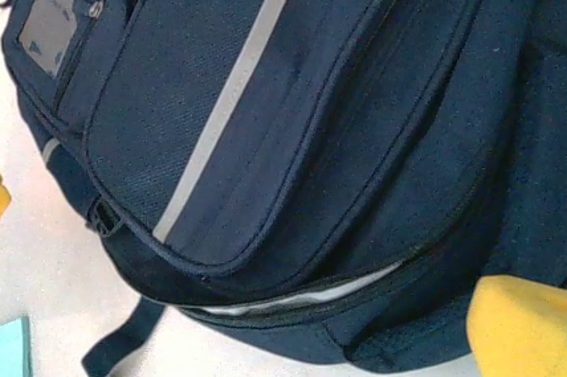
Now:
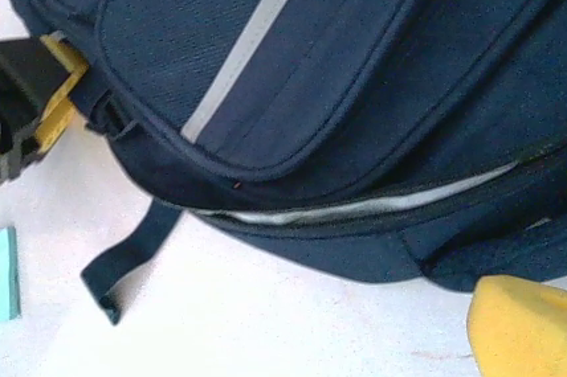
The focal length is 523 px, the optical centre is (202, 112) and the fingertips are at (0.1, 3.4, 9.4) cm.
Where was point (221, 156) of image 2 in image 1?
[185, 255]
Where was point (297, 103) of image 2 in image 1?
[241, 209]
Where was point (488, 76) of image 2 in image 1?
[385, 184]
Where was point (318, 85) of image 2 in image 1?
[255, 193]
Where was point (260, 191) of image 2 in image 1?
[222, 283]
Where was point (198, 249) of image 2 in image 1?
[181, 335]
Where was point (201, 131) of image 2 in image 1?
[169, 232]
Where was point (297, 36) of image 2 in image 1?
[237, 152]
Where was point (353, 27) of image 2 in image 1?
[277, 145]
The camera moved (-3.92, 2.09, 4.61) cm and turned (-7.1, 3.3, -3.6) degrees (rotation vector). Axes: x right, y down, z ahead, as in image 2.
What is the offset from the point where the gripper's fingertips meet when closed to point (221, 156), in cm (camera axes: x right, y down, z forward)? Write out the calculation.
In image 1: (185, 255)
Lens distortion: small
With the camera's turn undone = (185, 255) rotated by (7.1, -3.3, 3.6) degrees = (149, 185)
Disparity in x = 149 − 221 = -72 px
Pixels from centre = 149 − 202 = -53 px
Depth = (focal length × move right − pixels from centre × move ahead) / disparity = (523 × (-3.92) − (-53) × 4.61) / (-72) = (-2050.16 − (-244.33)) / (-72) = -1805.83 / (-72) = 25.1 cm
Right of the camera = (x − centre x) × depth / focal length = (221 − 202) × 25.1 / 523 = 0.9 cm
Down from the camera = (y − centre y) × depth / focal length = (156 − 112) × 25.1 / 523 = 2.1 cm
From the fingertips = (right, down, depth) − fingertips = (0.9, 2.1, 25.1) − (0.1, 3.4, 9.4) = (0.8, -1.3, 15.7) cm
Between the fingers? no
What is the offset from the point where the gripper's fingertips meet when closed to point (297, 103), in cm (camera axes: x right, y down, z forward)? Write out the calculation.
In image 1: (241, 209)
Lens distortion: small
With the camera's turn undone = (241, 209) rotated by (7.1, -3.3, 3.6) degrees = (206, 144)
Disparity in x = 206 − 297 = -91 px
Pixels from centre = 206 − 202 = 4 px
Depth = (focal length × move right − pixels from centre × move ahead) / disparity = (523 × (-3.92) − 4 × 4.61) / (-91) = (-2050.16 − 18.44) / (-91) = -2068.6 / (-91) = 22.7 cm
Right of the camera = (x − centre x) × depth / focal length = (297 − 202) × 22.7 / 523 = 4.1 cm
Down from the camera = (y − centre y) × depth / focal length = (103 − 112) × 22.7 / 523 = -0.4 cm
From the fingertips = (right, down, depth) − fingertips = (4.1, -0.4, 22.7) − (0.1, 3.4, 9.4) = (4.0, -3.8, 13.3) cm
Between the fingers? no
